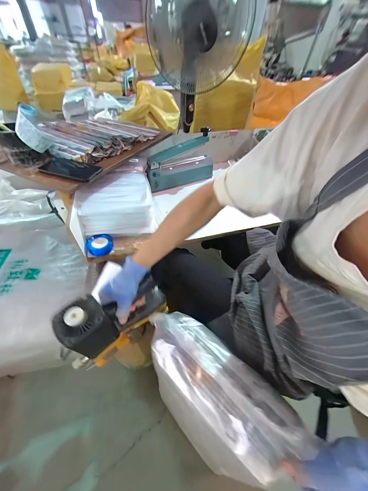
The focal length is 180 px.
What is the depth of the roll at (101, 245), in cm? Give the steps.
Edge pixels: (85, 245), (113, 245)
Physical size ≈ 7.9 cm
Size in pixels = 113 − 85 = 28 px
Depth = focal length × physical size ÷ size in pixels = 180 × 7.9 ÷ 28 = 50.8 cm
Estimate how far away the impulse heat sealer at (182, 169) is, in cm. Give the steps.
Edge pixels: (147, 176), (211, 158)
Physical size ≈ 26.7 cm
Size in pixels = √((211 − 147)² + (176 − 158)²) = 66 px
Depth = focal length × physical size ÷ size in pixels = 180 × 26.7 ÷ 66 = 72.8 cm
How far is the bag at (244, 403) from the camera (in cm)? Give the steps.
Edge pixels: (153, 315), (298, 459)
Physical size ≈ 39.3 cm
Size in pixels = √((298 − 153)² + (459 − 315)²) = 204 px
Depth = focal length × physical size ÷ size in pixels = 180 × 39.3 ÷ 204 = 34.7 cm
